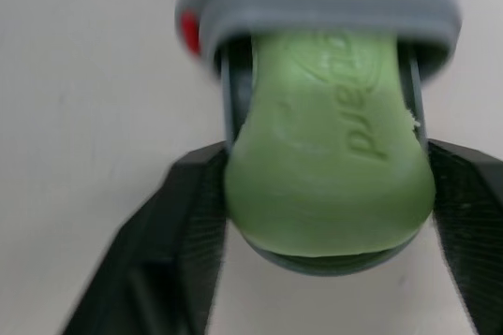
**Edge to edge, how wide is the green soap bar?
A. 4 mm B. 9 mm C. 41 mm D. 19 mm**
C

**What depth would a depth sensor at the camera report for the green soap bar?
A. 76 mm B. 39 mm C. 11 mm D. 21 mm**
A

